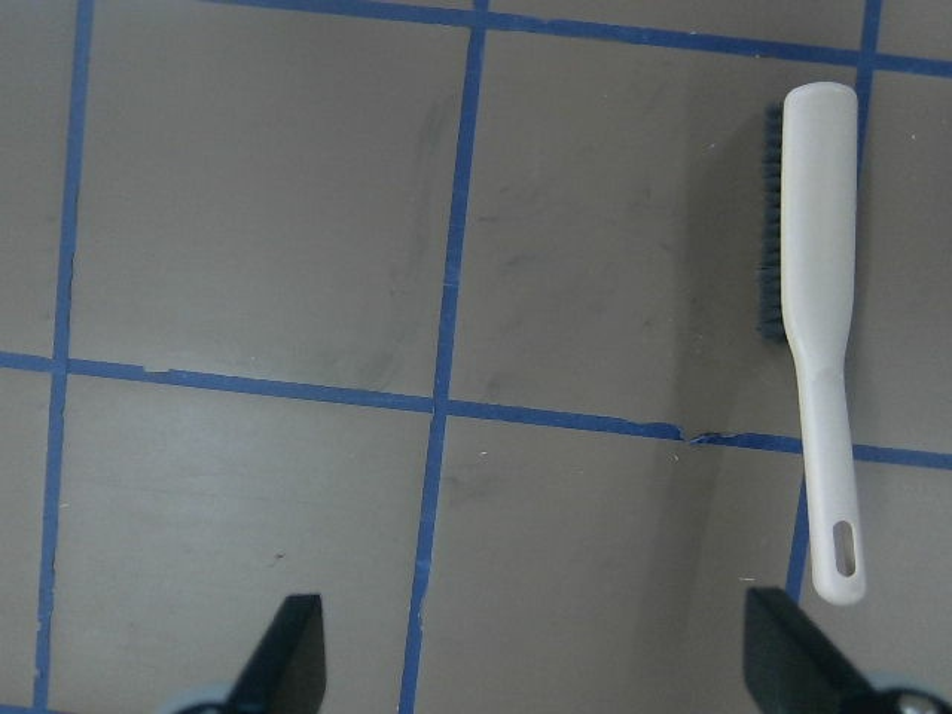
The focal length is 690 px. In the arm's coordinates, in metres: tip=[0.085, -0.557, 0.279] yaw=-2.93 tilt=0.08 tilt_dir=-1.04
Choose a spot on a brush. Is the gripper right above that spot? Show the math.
Brush: at (808, 268)
Where the gripper would land: (511, 441)
Gap right in the image ≈ 0.162 m
Gap up in the image ≈ 0.101 m
Image right, in the arm's axes = (cos(yaw), sin(yaw)) = (cos(-2.93), sin(-2.93)) = (-0.978, -0.210)
Image up, in the arm's axes = (-sin(yaw), cos(yaw)) = (0.210, -0.978)
Move = gap right × image right + gap up × image up = 0.162 × (-0.978, -0.210) + 0.101 × (0.210, -0.978) = (-0.137, -0.133) m
New position = tip + move = (0.085, -0.557) + (-0.137, -0.133) = (-0.052, -0.690) m
Distance to move = √((-0.137)² + (-0.133)²) = 0.191 m
Lined up (within 0.02 m)? 0.191 ≥ 0.02, so no
